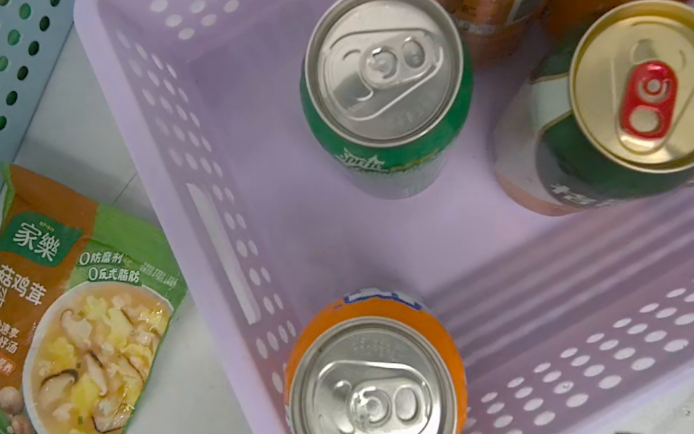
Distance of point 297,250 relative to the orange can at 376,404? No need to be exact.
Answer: I'd say 5 in.
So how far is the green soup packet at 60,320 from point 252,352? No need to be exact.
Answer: Estimated: 6 in.
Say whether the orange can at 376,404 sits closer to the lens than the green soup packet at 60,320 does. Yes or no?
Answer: Yes
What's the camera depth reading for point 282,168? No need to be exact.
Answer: Roughly 11 in.
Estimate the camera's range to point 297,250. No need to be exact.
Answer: Around 11 in.
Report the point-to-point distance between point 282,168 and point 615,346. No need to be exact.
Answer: Roughly 7 in in a straight line.
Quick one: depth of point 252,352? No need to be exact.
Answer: 8 in from the camera.
